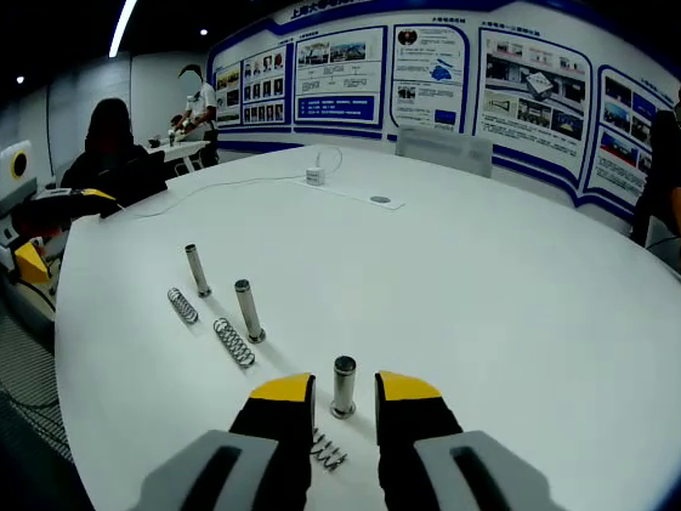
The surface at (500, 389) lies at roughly 15.3 centimeters from the camera.
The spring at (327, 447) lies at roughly 12.5 centimeters from the camera.
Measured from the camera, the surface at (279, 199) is 49.3 centimeters away.
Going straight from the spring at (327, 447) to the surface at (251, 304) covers 11.5 centimeters.
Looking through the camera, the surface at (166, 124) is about 331.7 centimeters away.
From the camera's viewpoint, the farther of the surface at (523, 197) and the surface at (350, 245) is the surface at (523, 197).
